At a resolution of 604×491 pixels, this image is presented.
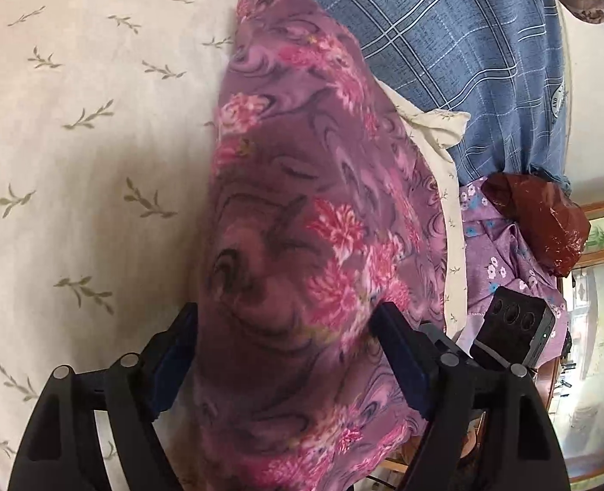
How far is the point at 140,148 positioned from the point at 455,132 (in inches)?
16.76

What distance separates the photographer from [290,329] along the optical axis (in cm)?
7.7

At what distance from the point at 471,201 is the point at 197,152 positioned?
596mm

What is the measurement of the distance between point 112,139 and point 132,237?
4.5 cm

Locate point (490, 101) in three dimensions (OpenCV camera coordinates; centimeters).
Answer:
(32.6, -23.9, 31.7)

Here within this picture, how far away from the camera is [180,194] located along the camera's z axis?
10.9cm

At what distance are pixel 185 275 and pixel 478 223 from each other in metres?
0.572

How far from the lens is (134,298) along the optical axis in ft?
0.301

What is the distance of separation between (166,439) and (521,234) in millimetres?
698

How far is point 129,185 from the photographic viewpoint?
0.303 feet

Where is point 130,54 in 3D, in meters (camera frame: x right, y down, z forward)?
(-0.088, -0.098, 0.088)

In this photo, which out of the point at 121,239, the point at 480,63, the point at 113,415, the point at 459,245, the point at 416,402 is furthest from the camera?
the point at 459,245

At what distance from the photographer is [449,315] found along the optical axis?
14.01 inches

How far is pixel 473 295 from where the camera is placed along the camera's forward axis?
0.413 meters

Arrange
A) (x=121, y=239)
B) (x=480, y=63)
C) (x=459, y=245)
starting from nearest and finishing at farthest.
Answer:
(x=121, y=239)
(x=480, y=63)
(x=459, y=245)

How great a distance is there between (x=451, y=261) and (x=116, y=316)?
1.381 feet

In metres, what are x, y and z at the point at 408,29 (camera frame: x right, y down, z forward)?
(0.137, -0.268, 0.229)

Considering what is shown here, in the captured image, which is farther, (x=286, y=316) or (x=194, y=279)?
(x=194, y=279)

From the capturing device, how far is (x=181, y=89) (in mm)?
109

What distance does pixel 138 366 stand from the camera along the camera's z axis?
0.065 metres

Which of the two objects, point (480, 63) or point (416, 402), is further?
point (480, 63)

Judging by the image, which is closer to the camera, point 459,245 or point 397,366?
point 397,366

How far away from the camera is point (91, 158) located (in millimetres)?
80
